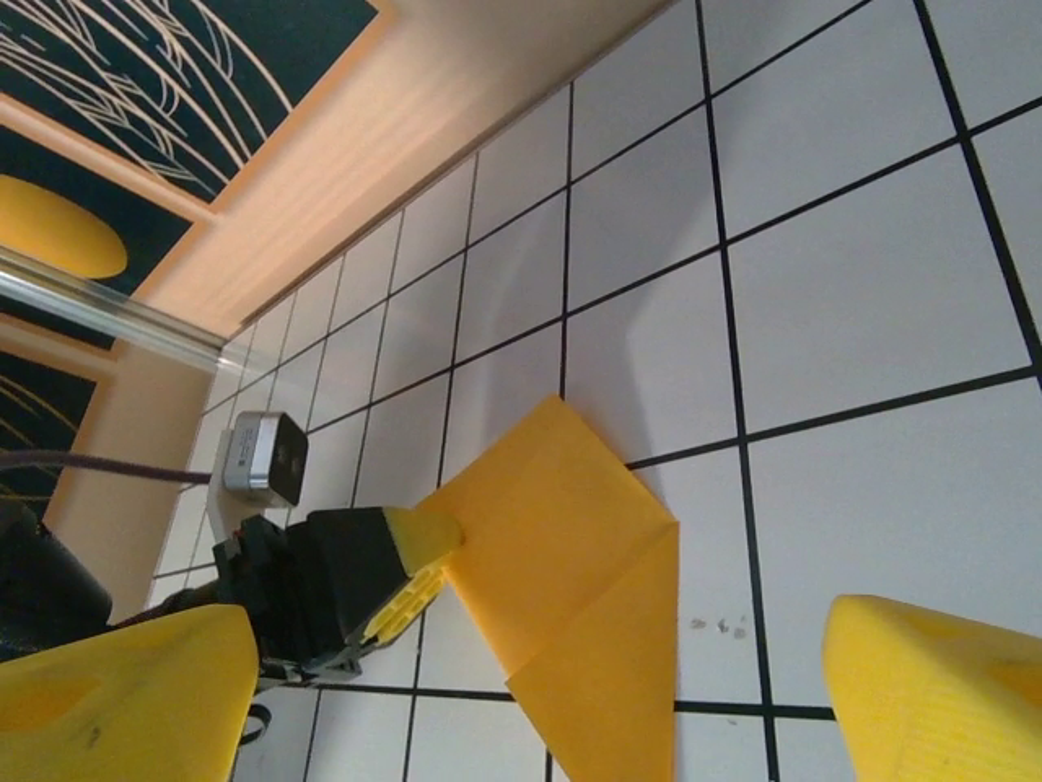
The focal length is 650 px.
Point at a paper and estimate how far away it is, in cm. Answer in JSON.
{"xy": [562, 571], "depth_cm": 28.7}
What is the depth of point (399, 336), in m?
0.50
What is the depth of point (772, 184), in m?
0.30
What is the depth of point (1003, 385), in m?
0.20
